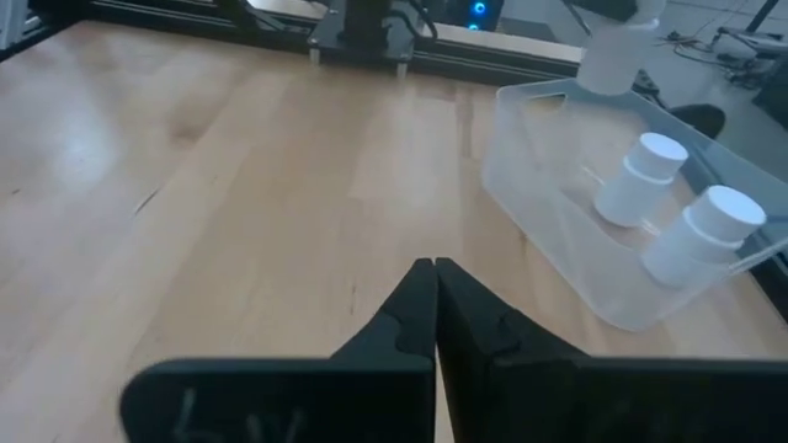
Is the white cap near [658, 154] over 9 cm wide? no
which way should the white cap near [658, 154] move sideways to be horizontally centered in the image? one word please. left
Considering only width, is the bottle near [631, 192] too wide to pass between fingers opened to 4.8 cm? no
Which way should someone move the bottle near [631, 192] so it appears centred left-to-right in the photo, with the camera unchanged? left
